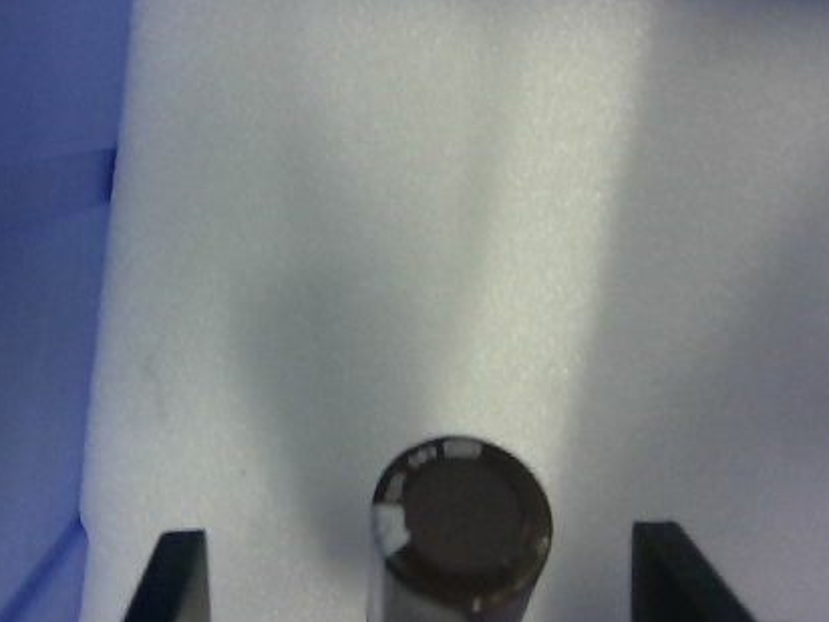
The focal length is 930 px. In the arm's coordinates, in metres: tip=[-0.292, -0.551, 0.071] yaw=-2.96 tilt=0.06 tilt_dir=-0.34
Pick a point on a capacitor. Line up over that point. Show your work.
Capacitor: at (459, 514)
Where the gripper would land: (416, 565)
Error right in the picture ≈ 0.008 m
Error up in the picture ≈ 0.009 m
Picture right, in the arm's axes = (cos(yaw), sin(yaw)) = (cos(-2.96), sin(-2.96)) = (-0.984, -0.181)
Picture up, in the arm's axes = (-sin(yaw), cos(yaw)) = (0.181, -0.984)
Move = error right · picture right + error up · picture up = 0.008 · (-0.984, -0.181) + 0.009 · (0.181, -0.984) = (-0.006, -0.010) m
Target = tip + move = (-0.292, -0.551) + (-0.006, -0.010) = (-0.298, -0.561) m
Distance to move = √((-0.006)² + (-0.010)²) = 0.012 m
Lined up before moving (within 0.02 m)? 0.012 < 0.02, so yes
